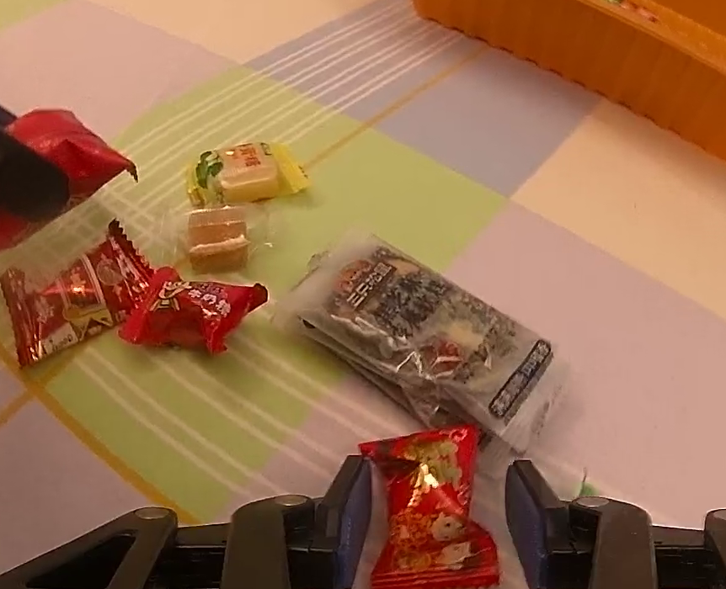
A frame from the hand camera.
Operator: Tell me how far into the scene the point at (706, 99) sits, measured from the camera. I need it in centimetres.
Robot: Close to 26.5cm.
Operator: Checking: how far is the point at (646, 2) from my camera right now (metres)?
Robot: It's 0.393m away.
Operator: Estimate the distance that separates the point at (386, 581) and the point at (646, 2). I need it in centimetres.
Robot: Estimated: 42.9cm.
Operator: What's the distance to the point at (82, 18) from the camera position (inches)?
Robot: 12.3in or so.
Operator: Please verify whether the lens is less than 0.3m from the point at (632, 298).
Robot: yep
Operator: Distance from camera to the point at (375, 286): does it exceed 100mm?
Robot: yep
